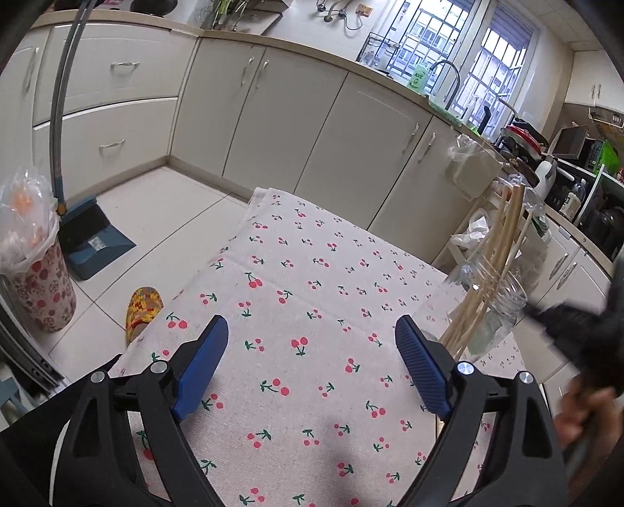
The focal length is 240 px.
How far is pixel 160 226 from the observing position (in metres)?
0.769

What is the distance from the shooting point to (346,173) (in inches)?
36.39

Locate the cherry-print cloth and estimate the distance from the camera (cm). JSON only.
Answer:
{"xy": [312, 273], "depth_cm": 23.7}

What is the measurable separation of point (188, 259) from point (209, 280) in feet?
2.092

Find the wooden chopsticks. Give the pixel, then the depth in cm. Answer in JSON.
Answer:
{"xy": [503, 250], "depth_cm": 14.5}

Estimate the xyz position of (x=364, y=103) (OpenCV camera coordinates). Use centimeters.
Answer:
(20.8, -56.7, 76.8)

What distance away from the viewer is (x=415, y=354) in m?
0.090

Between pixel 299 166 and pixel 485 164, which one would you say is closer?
pixel 485 164

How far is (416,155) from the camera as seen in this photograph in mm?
819

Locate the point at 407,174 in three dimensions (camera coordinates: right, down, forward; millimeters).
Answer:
(389, -314, 862)

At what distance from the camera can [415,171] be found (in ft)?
2.780

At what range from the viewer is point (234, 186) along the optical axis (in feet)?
3.538

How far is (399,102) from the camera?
2.413 ft

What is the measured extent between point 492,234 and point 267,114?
95.0cm

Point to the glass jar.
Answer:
[495,308]

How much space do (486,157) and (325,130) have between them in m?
0.626

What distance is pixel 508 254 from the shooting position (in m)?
0.143

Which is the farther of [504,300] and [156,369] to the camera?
[504,300]

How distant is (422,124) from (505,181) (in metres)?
0.389

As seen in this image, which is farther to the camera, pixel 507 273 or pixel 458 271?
pixel 458 271
